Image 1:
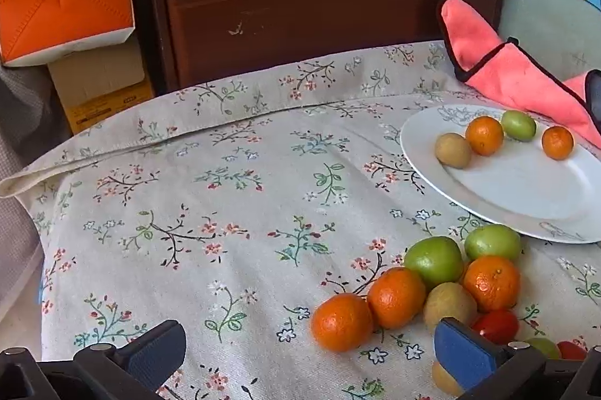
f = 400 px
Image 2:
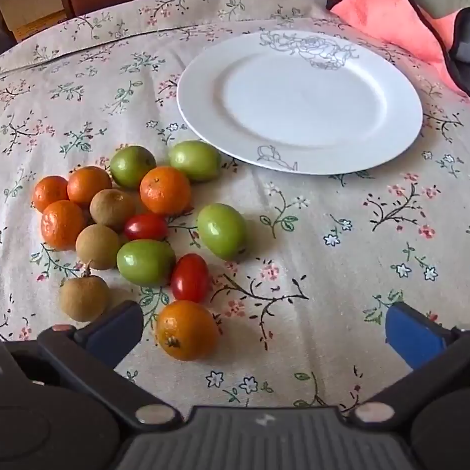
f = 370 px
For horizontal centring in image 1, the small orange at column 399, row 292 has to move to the left.
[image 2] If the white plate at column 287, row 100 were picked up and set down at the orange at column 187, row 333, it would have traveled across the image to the left.
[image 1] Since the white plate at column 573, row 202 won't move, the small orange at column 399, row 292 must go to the right in the image to meet it.
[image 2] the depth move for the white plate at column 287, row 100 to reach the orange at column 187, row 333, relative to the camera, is closer
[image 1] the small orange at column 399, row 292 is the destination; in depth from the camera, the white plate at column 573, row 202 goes closer
